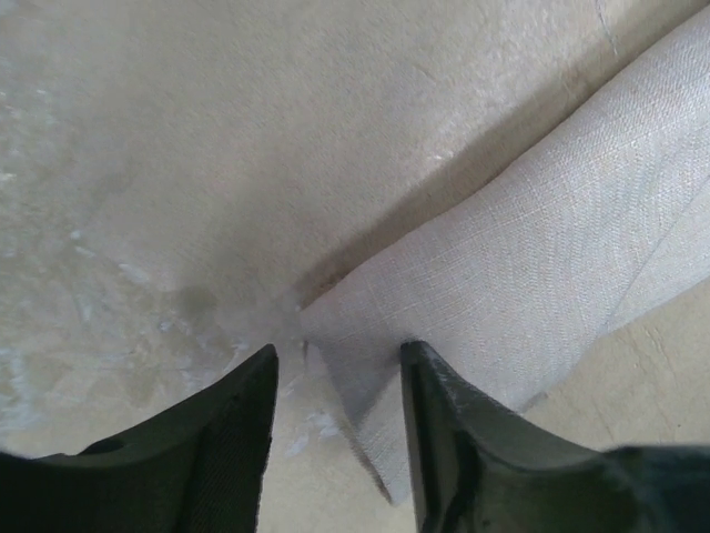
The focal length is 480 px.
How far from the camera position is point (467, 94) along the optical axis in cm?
16.1

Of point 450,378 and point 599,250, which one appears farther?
point 599,250

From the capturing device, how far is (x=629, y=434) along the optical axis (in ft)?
0.800

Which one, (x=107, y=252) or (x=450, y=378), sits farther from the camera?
(x=107, y=252)

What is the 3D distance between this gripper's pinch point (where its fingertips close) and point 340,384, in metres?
0.012

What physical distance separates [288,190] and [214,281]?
3.9 centimetres

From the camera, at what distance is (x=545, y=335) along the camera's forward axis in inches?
6.62

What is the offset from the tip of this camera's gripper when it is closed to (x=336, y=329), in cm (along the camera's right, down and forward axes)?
(-0.3, -0.7, 0.1)

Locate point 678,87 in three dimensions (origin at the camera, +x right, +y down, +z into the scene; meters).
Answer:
(0.100, -0.055, 0.143)

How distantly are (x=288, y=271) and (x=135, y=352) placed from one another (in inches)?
2.27

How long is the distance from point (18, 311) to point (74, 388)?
31 millimetres

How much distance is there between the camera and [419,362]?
0.423ft

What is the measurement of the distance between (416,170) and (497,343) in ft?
0.215

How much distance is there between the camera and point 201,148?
14.5 centimetres

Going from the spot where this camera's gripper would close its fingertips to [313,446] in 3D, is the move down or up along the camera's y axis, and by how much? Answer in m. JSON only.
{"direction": "down", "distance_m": 0.047}

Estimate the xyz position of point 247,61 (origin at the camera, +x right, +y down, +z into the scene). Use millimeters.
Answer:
(-31, -60, 141)

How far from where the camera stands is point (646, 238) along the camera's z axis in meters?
0.166

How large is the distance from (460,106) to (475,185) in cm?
2.9

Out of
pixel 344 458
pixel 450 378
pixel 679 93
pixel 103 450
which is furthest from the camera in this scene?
pixel 344 458

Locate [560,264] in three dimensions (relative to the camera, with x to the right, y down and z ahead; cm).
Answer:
(7.0, -0.1, 15.8)

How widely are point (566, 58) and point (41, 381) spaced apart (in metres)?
0.208

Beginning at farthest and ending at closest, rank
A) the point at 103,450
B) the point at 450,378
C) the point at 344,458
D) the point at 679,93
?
the point at 344,458 > the point at 679,93 > the point at 450,378 > the point at 103,450

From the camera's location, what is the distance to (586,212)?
15.2 cm

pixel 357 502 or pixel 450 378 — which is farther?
pixel 357 502

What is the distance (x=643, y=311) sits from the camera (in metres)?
0.196

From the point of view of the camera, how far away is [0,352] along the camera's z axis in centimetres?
15.0

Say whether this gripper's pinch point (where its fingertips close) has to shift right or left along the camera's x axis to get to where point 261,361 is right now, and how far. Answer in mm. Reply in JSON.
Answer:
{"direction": "left", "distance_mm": 23}
